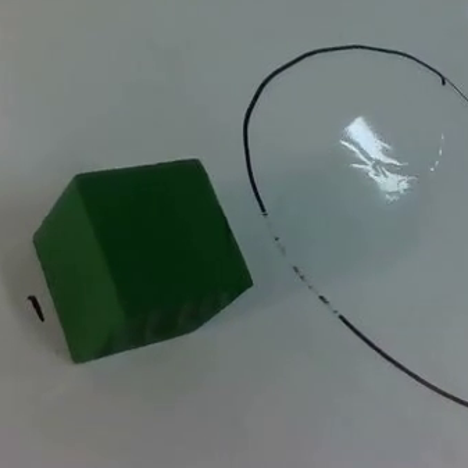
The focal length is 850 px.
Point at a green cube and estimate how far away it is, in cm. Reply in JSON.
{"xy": [140, 260], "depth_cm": 26.4}
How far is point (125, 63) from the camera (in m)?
0.372
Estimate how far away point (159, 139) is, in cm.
36.1
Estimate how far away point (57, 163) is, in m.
0.332
